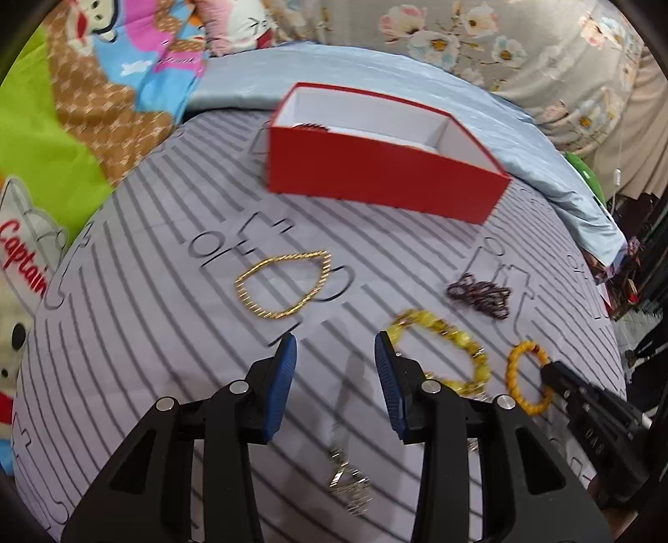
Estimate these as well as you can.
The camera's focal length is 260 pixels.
the spot at pixel (335,141) distance from lens: 0.177 m.
the spot at pixel (443,138) distance from lens: 0.327 m.
the spot at pixel (239,237) distance from lens: 0.183 m.
the spot at pixel (353,203) distance from lens: 0.224 m.
the spot at pixel (224,202) distance from lens: 0.202 m.
